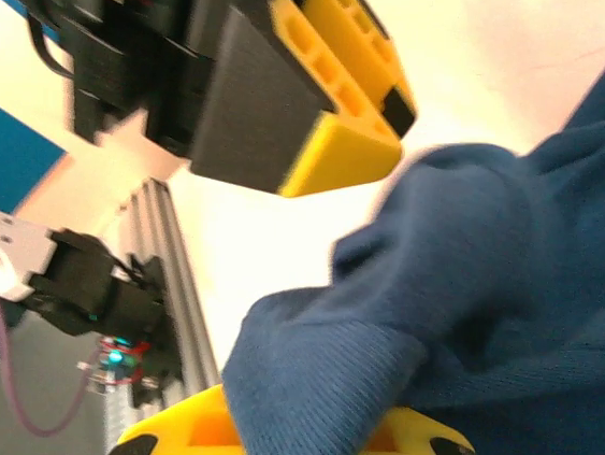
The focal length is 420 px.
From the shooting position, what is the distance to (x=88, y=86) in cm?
12.2

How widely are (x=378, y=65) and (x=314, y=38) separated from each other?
0.122 ft

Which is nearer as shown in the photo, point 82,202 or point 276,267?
point 276,267

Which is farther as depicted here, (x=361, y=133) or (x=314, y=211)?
(x=314, y=211)

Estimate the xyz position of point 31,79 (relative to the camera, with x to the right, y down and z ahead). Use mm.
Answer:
(-368, -202, 560)

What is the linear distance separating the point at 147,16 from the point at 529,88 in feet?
1.033

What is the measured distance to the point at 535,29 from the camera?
14.37 inches

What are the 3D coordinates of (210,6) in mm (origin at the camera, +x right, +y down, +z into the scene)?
(-24, -58, 110)

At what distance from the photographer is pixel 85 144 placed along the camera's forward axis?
64.3cm

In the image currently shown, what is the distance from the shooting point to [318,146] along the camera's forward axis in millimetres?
121

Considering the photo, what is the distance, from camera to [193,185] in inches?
23.72

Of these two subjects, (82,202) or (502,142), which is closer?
(502,142)

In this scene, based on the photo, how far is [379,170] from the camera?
0.140m

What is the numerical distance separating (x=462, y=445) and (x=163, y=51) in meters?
0.123

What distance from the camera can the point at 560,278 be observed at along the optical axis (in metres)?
0.220

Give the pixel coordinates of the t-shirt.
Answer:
(526,302)

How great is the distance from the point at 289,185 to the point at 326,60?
1.50 inches

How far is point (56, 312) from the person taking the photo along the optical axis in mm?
383
